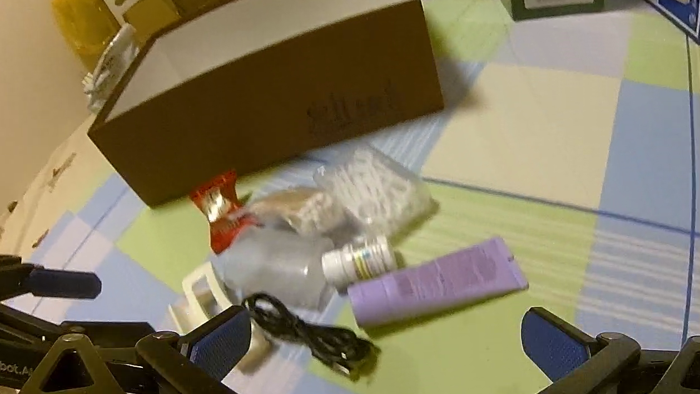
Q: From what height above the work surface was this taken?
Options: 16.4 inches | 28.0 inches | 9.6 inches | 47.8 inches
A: 9.6 inches
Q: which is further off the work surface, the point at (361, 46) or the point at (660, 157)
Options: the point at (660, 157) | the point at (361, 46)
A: the point at (361, 46)
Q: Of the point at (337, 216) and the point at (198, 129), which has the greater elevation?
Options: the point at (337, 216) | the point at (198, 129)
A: the point at (198, 129)
